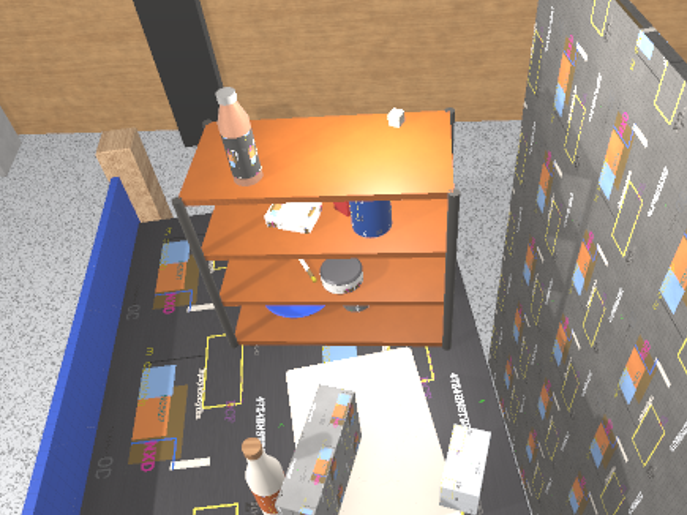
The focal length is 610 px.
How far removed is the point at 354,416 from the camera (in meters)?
1.051

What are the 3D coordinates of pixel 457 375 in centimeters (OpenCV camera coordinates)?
(22.9, 23.7, 121.7)

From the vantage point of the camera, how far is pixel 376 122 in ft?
3.704

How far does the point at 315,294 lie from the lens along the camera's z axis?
1210mm

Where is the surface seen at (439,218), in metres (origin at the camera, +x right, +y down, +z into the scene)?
(0.177, -0.070, 1.130)

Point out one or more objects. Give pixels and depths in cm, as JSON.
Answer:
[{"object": "bottle", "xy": [237, 139], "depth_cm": 97.3}, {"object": "box", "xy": [465, 469], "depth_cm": 99.3}, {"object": "can", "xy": [341, 275], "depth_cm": 119.0}]

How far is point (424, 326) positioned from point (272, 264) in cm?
34.7

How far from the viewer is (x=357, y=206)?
1062mm

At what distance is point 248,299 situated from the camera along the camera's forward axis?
121.9 cm

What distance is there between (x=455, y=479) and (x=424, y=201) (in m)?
0.506

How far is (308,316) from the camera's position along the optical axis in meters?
1.344

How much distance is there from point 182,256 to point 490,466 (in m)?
0.900

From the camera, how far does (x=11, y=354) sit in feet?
8.365

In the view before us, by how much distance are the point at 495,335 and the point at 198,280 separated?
3.647 ft

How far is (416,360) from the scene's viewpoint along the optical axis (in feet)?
4.102

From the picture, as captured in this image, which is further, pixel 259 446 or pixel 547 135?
pixel 547 135
